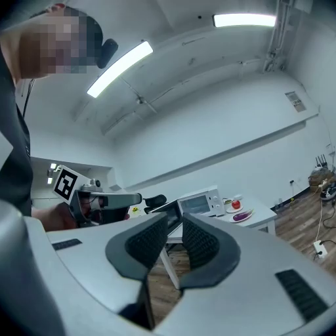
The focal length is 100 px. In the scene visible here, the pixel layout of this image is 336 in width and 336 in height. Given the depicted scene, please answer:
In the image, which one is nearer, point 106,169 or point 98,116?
point 98,116

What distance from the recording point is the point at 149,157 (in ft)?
7.896

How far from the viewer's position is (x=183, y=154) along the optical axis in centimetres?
203.7

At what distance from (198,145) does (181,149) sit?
1.121ft

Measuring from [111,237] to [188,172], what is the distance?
6.876 ft

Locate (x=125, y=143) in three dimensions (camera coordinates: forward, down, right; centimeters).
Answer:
(286.9, -73.7, -131.1)

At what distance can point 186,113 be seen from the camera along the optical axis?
81.15 inches

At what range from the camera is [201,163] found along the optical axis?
198.3cm

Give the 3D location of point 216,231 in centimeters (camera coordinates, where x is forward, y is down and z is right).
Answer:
(6.3, 5.0, 3.6)

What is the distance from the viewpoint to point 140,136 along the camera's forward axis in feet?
8.557

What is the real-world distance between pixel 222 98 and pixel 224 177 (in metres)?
1.728

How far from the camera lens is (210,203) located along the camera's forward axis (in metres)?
0.831

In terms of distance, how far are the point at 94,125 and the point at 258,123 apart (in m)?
4.133

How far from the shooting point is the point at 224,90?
167.9 cm

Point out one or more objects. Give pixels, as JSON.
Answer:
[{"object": "floor", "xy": [164, 279]}]

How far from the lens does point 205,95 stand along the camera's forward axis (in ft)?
6.147

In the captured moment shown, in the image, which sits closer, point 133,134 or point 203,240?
point 203,240
